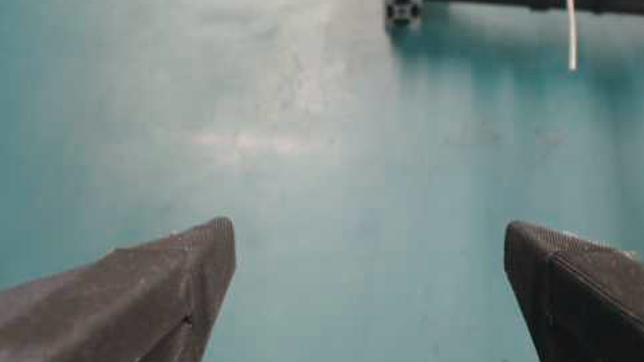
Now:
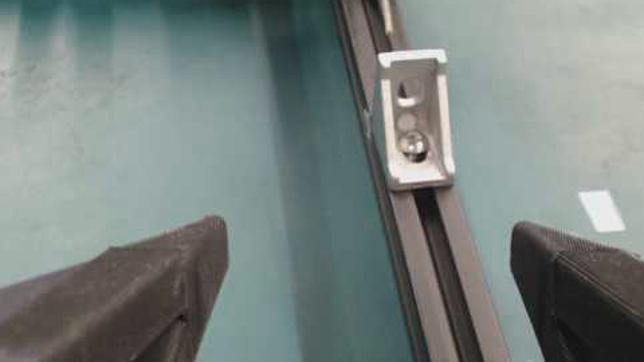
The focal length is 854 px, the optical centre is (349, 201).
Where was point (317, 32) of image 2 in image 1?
out of view
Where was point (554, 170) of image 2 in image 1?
out of view
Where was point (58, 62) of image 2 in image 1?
[504, 117]
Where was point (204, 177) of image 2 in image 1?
[625, 237]
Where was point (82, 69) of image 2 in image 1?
[523, 125]
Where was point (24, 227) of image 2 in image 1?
[488, 254]
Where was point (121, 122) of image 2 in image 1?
[556, 178]
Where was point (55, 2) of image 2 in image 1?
[497, 59]
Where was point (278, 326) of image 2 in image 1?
out of view
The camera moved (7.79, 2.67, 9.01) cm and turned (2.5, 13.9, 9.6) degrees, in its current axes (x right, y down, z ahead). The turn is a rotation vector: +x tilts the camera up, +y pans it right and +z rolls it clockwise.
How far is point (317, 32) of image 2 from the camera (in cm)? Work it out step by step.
Match in image 1: out of view, so can't triangulate
Depth by eye ≈ 34.2 cm
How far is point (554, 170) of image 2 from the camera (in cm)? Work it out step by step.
Match in image 1: out of view, so can't triangulate
Depth by eye ≈ 29.9 cm
